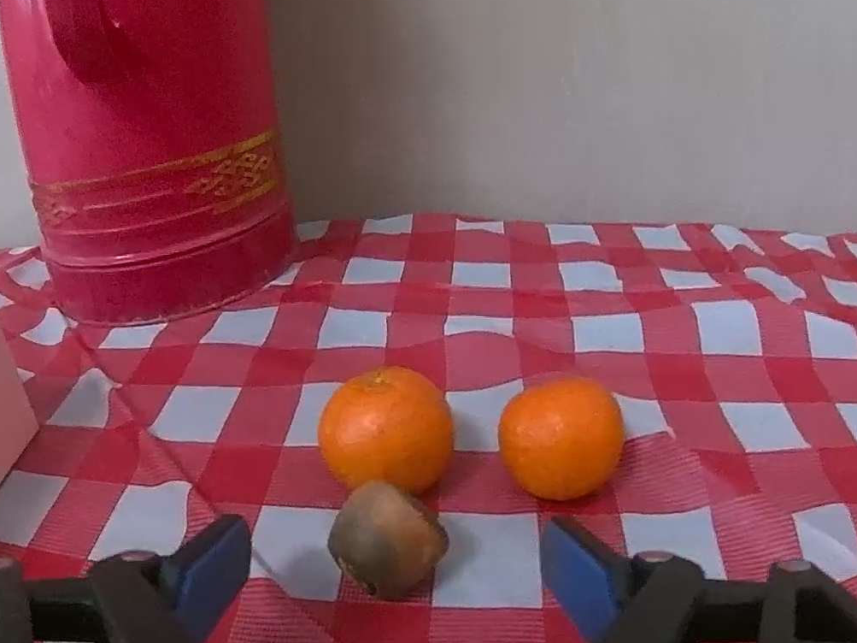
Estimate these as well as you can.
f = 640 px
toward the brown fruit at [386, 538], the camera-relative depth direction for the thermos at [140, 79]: closer
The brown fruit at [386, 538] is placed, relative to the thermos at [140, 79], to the right in this shot.
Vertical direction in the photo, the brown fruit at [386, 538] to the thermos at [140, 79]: up.
